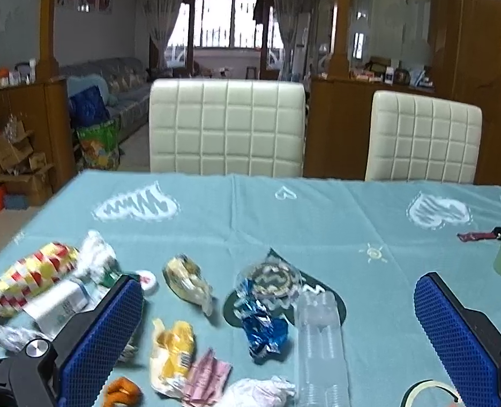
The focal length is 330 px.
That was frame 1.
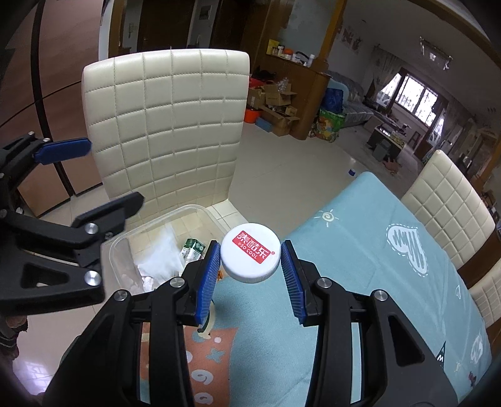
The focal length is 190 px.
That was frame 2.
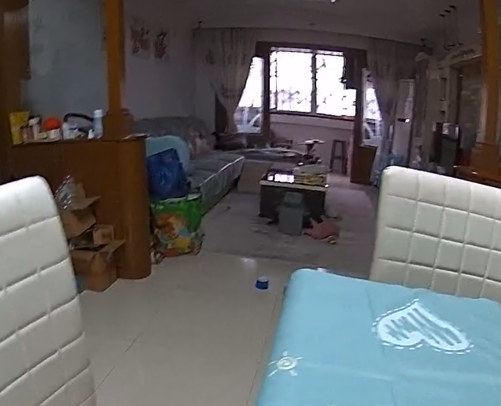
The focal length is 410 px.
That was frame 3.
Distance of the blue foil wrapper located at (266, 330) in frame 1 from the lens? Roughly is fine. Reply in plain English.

The depth is 13 in.

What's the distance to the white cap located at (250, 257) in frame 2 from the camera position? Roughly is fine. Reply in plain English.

About 4 in.

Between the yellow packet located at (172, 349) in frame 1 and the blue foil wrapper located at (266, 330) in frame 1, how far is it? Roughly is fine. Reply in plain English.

Roughly 4 in in a straight line.

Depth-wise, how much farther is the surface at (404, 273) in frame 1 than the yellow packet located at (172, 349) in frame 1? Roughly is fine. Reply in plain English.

Something like 6 in.

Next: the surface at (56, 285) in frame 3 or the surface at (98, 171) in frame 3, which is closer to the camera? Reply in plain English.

That's the surface at (56, 285) in frame 3.

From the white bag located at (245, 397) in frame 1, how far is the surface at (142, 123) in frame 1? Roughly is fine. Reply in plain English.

Estimated: 159 in.

